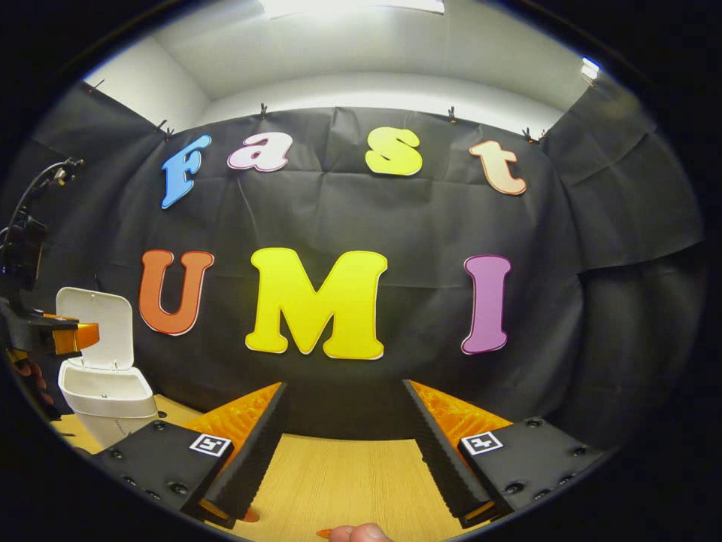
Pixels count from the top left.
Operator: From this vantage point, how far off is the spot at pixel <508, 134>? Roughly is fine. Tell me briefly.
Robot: The camera is 31 inches from the spot at pixel <508, 134>.
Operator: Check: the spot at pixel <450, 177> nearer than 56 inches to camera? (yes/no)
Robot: Yes.
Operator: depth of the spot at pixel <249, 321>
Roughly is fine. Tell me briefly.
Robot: Approximately 23 inches.
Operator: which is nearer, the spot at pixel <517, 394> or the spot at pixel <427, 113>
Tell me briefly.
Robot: The spot at pixel <517, 394>, by the look of it.
